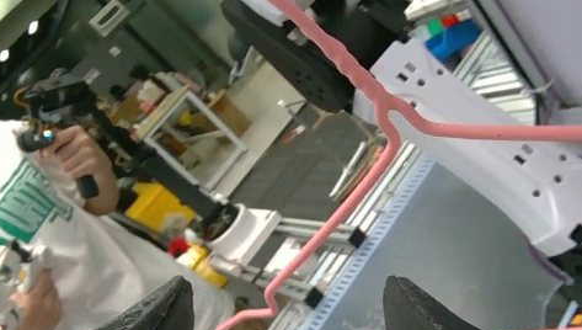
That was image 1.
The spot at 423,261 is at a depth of 706 mm.
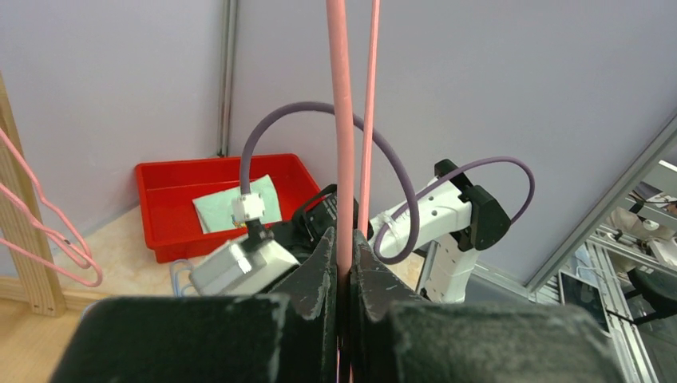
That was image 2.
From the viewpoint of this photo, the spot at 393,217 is 428 mm away.
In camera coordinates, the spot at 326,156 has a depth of 1026 mm.
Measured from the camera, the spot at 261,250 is 247 mm away.
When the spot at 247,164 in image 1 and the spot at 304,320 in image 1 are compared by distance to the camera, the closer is the spot at 304,320 in image 1.
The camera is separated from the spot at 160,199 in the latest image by 883 mm.
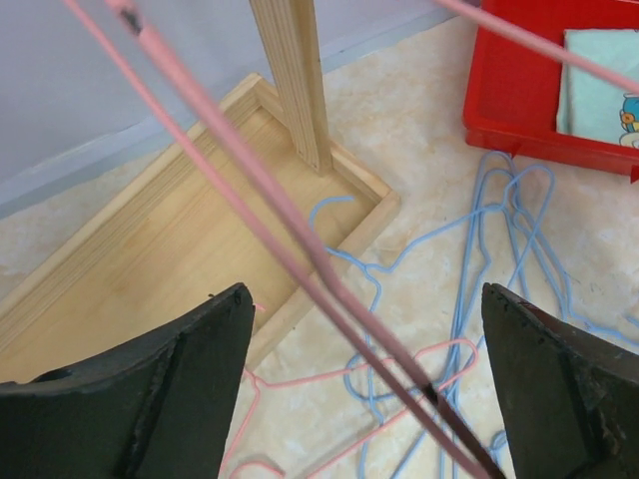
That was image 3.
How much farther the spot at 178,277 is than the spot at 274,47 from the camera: 211 mm.
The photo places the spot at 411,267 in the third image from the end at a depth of 715 mm.
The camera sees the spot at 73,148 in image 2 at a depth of 682 mm.
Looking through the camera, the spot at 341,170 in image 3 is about 495 mm away.
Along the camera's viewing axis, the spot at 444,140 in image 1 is 400 mm out.
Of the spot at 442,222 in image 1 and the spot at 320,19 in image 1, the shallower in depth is the spot at 320,19 in image 1.
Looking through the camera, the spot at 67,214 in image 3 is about 560 mm away.
